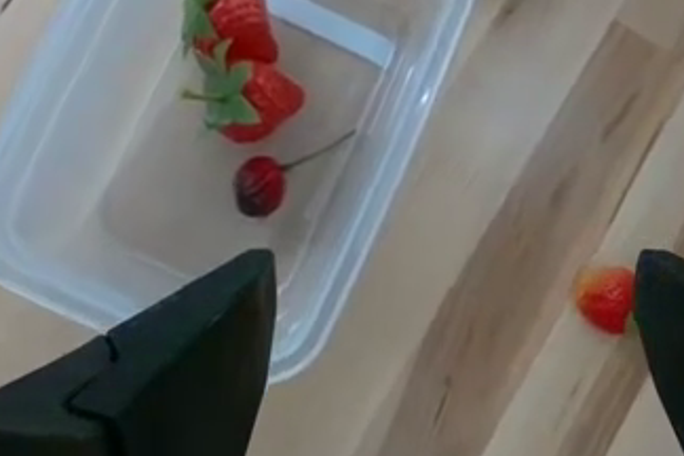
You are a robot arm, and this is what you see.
Prompt: Suppose the arm on whichever side of the frame is closer handles the red strawberry located at [602, 283]. Is that the left-side arm?
Response: No

Prompt: If a tool sits on the right side of the red strawberry located at [602, 283] in the camera's view and pushes it sideways, will the red strawberry located at [602, 283] move away from the gripper?
Response: No

